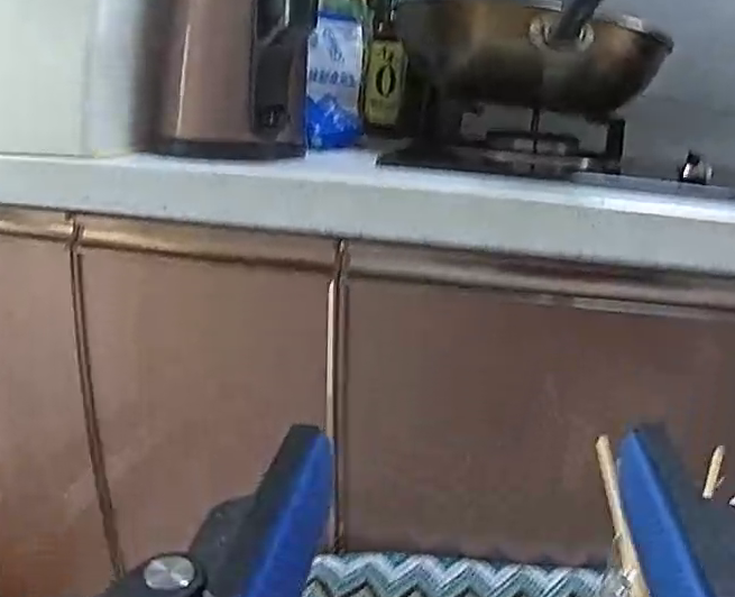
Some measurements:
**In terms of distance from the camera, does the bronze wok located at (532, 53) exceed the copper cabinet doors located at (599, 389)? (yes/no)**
yes

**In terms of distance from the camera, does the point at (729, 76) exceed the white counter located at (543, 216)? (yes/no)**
yes

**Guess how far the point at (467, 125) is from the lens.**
88 centimetres

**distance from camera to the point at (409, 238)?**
52 centimetres

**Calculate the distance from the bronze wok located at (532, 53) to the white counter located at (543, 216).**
23 centimetres

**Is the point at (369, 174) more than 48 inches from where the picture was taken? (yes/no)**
no

